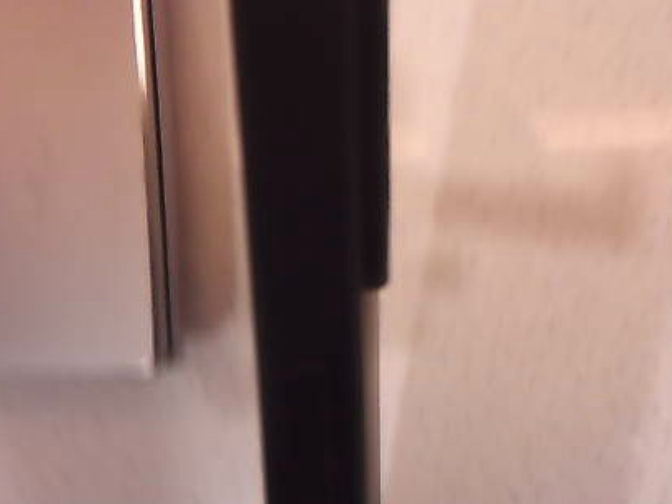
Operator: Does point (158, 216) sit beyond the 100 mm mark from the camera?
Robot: Yes.
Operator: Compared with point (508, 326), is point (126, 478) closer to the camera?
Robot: No.
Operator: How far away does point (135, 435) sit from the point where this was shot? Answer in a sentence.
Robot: Point (135, 435) sits about 214 mm away.
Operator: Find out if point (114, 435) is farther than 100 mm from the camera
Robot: Yes.
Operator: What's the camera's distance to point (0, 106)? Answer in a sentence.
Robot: It's about 199 mm away.
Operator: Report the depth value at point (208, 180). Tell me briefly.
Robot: Maybe 204 mm.
